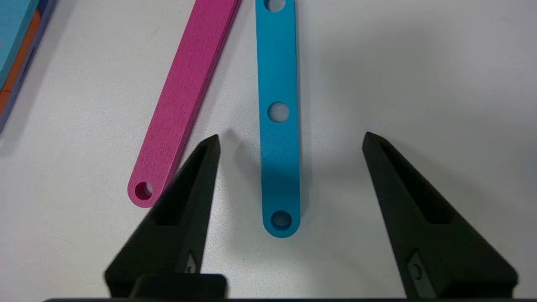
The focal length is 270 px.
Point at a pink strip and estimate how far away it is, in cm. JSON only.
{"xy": [213, 13], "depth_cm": 12.8}
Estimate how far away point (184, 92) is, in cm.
13.0
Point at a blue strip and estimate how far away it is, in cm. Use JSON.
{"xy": [275, 23], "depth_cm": 12.5}
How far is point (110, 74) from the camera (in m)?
0.14
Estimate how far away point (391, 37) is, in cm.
12.8
